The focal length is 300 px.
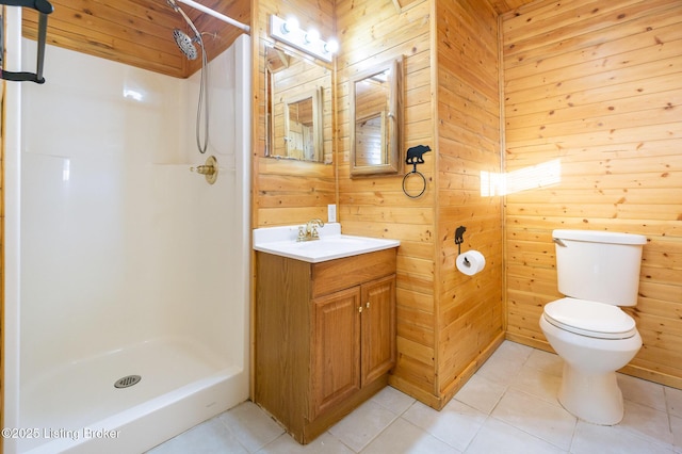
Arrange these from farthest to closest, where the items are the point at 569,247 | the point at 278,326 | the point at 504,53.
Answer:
the point at 504,53
the point at 569,247
the point at 278,326

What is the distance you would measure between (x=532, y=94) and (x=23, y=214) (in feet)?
10.8

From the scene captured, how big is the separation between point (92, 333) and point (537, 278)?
3040mm

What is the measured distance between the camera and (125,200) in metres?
2.04

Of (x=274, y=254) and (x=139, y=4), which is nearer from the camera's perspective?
(x=274, y=254)

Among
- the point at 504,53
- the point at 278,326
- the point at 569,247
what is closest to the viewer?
the point at 278,326

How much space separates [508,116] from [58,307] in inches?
128

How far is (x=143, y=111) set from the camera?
6.93ft

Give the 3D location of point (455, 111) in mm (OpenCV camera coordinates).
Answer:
(657, -663, 1723)

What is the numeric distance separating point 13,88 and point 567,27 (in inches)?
116

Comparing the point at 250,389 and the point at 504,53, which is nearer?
the point at 250,389

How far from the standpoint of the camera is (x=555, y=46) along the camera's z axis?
6.79 ft

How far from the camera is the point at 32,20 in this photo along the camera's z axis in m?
1.68

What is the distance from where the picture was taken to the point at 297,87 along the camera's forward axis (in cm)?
182

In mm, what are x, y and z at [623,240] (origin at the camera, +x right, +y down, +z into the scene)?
(1586, 75, 1685)

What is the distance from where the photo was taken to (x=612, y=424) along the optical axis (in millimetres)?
1430

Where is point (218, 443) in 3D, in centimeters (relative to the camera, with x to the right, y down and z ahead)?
(-54, 97, 134)

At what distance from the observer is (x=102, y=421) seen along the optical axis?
4.00 ft

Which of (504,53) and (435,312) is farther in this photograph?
(504,53)

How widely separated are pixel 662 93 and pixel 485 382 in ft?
6.46

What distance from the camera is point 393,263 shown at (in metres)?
1.73

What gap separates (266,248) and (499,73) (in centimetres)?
215

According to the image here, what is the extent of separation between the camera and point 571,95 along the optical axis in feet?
6.59
